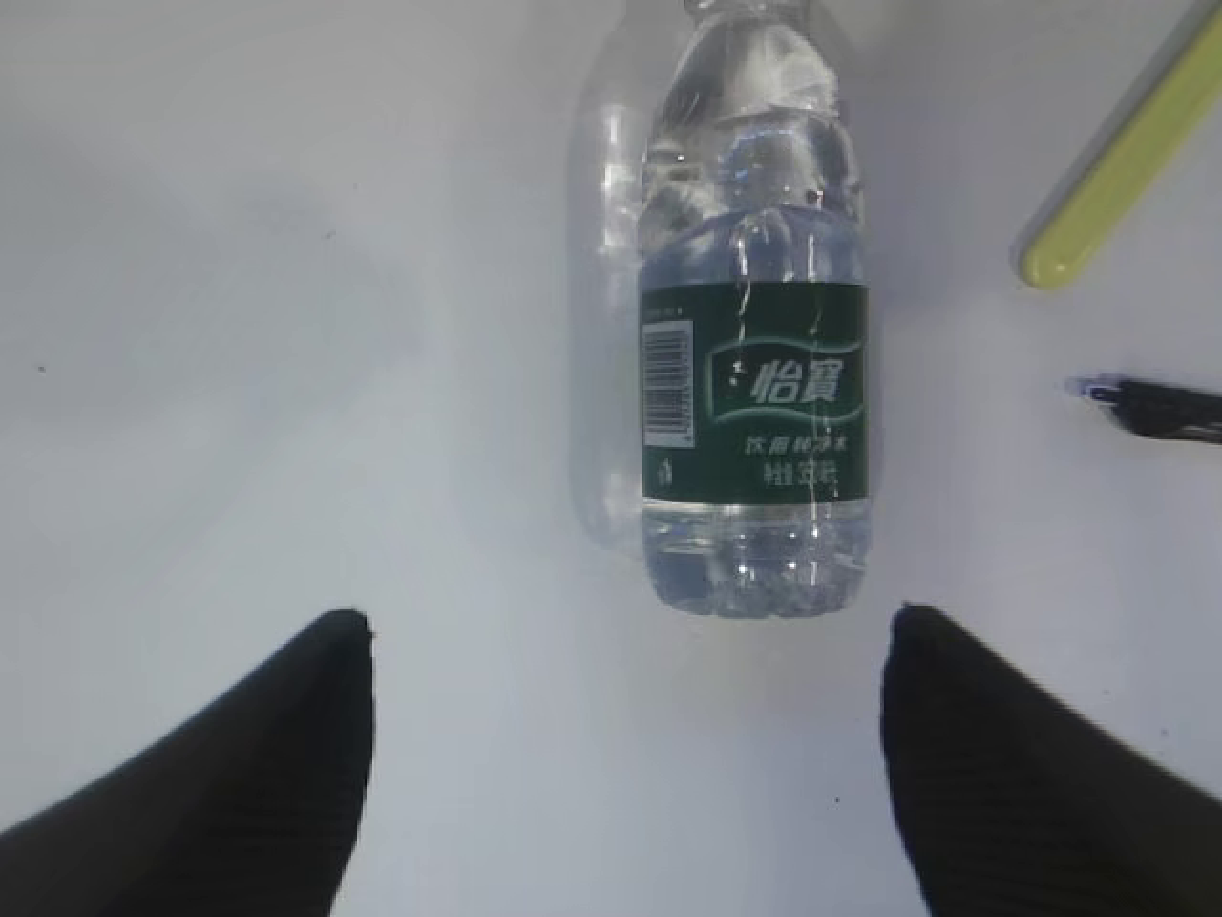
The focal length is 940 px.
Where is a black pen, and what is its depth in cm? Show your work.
Position in the image: (1156, 411)
Opposite edges: (1146, 435), (1155, 385)
Apparent size = √((1155 − 1146)² + (435 − 385)²) = 51 px
Real size ≈ 1.5 cm
Distance = focal length × real size ÷ apparent size = 940 × 1.5 ÷ 51 = 27.6 cm
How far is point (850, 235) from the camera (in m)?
0.231
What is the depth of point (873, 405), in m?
0.284
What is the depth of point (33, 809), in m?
0.278
